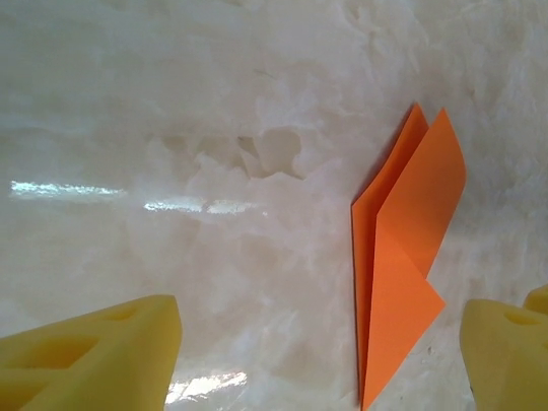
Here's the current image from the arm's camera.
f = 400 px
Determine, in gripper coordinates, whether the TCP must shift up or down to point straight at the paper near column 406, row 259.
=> Down.
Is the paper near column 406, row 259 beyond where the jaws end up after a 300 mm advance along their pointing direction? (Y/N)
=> N.
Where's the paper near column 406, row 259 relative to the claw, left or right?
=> right
